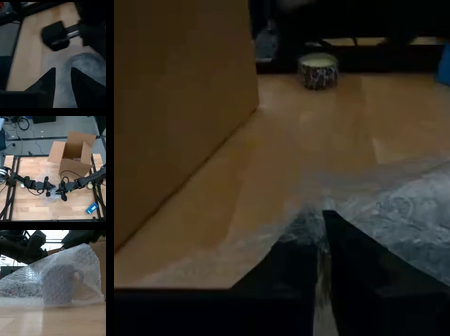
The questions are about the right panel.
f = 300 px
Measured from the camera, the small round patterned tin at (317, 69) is 43.4 cm away.
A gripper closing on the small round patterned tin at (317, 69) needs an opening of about 5.9 cm.
